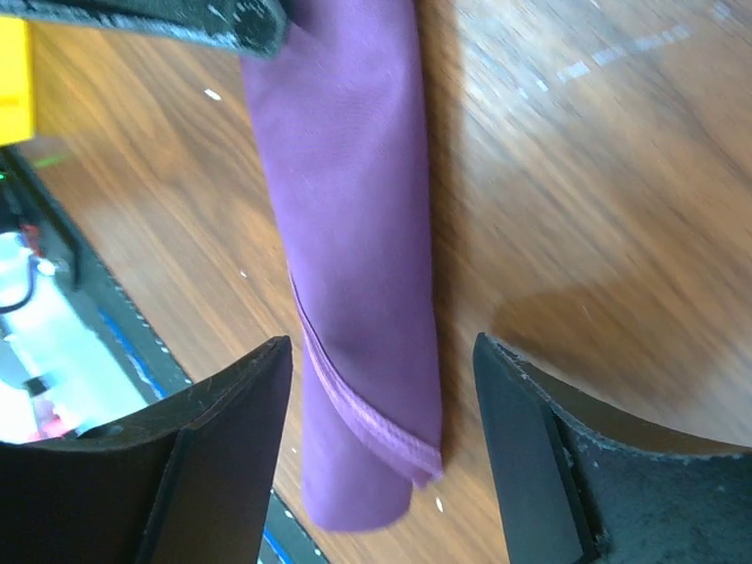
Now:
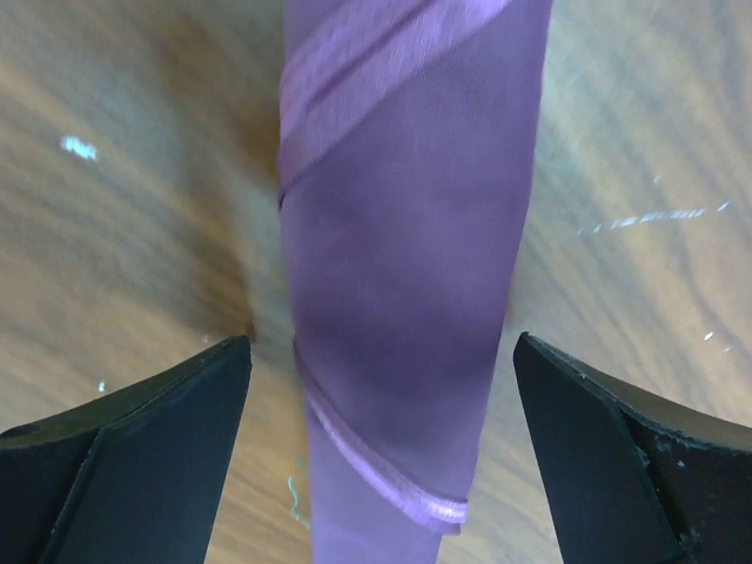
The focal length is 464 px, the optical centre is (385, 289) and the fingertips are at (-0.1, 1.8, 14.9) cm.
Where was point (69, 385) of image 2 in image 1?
[226, 272]
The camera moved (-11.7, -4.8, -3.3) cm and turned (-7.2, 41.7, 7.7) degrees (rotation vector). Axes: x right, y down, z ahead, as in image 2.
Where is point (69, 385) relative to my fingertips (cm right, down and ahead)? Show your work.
In image 1: (226, 272)
Lens distortion: small
Corrected for the turn = (226, 272) rotated by (7.2, -41.7, -7.7) degrees = (-457, 246)
Parallax in x = -457 − 69 = -526 px
Pixels from centre = -457 − 385 = -842 px
Depth = (focal length × move right − pixels from centre × move ahead) / parallax = (464 × (-11.7) − (-842) × (-3.3)) / (-526) = (-5428.8 − 2778.6) / (-526) = -8207.4 / (-526) = 15.6 cm
Right of the camera ≈ -10.8 cm
Down from the camera ≈ 3.3 cm
Offset = (right, down, depth) − fingertips = (-10.8, 3.3, 15.6) − (-0.1, 1.8, 14.9) = (-10.7, 1.5, 0.7) cm
Between the fingers? no
